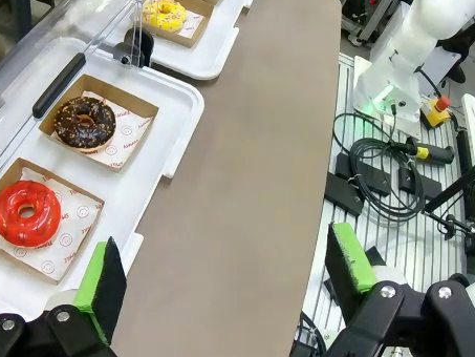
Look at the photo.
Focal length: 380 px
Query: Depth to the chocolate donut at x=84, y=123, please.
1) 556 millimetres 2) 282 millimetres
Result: 1
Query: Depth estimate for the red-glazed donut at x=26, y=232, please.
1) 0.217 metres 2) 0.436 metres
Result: 2
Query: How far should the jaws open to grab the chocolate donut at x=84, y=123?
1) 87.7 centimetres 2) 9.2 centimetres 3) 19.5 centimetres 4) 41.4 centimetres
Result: 2
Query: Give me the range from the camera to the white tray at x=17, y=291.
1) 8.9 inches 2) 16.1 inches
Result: 2
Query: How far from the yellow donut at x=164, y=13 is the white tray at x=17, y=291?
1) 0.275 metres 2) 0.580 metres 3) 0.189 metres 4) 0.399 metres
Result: 2
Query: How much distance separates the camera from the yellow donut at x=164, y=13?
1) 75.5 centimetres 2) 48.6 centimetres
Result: 1
